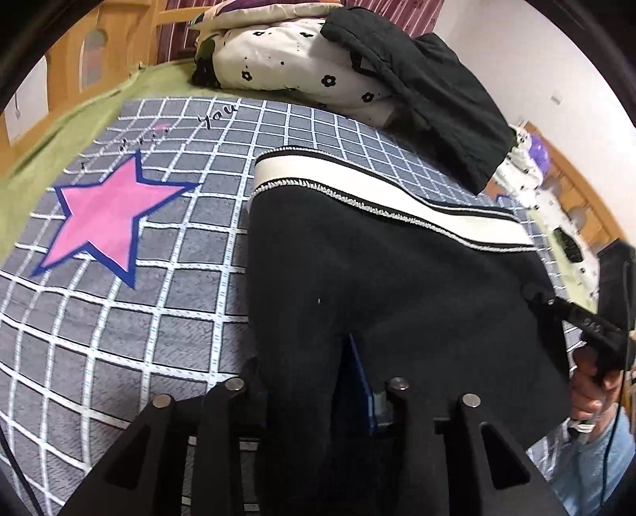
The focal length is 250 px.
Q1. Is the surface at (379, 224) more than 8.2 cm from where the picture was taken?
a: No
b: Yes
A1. b

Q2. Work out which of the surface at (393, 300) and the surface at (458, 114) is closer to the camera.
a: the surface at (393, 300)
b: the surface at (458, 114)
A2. a

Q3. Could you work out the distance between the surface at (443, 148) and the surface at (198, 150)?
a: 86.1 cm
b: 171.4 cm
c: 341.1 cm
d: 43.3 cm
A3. d

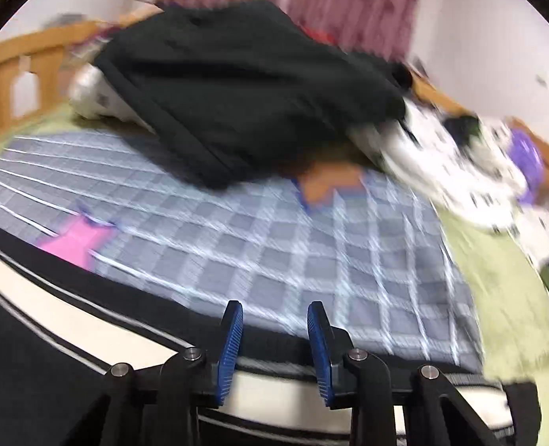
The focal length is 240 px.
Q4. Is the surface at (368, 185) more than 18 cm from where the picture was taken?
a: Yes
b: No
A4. a

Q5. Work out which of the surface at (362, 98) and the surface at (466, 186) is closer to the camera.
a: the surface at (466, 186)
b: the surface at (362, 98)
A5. b

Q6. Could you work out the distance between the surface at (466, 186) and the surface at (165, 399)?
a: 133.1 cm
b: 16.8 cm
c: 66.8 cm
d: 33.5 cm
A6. c

